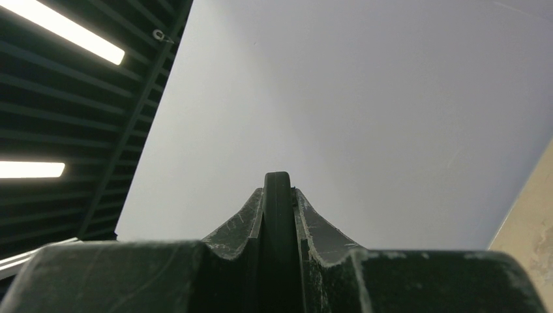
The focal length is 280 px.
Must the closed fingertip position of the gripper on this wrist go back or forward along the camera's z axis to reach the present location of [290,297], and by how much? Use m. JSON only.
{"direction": "back", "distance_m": 0.054}

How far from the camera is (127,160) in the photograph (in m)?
2.846

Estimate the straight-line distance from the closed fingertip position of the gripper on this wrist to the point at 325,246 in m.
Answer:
0.064

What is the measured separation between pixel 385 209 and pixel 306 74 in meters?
0.388

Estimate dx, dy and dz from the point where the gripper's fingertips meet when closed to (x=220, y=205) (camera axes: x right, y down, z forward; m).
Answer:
(-0.174, 0.103, 0.662)

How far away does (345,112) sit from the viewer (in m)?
0.697

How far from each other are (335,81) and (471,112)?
315mm

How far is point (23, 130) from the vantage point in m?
1.993

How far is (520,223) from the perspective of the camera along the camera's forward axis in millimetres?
523

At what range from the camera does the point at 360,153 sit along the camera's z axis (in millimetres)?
689

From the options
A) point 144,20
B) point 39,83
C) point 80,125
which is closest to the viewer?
point 39,83

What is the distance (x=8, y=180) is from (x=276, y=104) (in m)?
2.302

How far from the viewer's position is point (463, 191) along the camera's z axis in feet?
2.078

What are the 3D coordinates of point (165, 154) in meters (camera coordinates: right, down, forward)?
(-0.354, -0.019, 0.864)

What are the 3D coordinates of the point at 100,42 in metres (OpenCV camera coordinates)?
(-1.507, -0.977, 2.321)

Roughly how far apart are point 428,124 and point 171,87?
714mm

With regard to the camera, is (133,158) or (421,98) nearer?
(421,98)

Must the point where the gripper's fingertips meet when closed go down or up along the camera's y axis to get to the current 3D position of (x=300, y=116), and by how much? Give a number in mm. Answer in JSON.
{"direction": "up", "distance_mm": 139}

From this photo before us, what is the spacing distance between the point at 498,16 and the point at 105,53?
2712 mm

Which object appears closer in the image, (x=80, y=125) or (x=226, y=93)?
(x=226, y=93)

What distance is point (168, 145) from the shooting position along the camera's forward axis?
2.819 feet

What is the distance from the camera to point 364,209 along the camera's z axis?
2.258 ft

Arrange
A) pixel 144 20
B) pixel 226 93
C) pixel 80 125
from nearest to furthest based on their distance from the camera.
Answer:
pixel 226 93, pixel 80 125, pixel 144 20

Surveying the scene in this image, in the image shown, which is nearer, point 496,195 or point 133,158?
point 496,195

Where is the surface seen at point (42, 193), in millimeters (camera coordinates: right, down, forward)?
(-1888, 259, 2201)

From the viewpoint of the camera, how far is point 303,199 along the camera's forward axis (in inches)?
5.60

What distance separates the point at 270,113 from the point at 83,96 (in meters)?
2.274
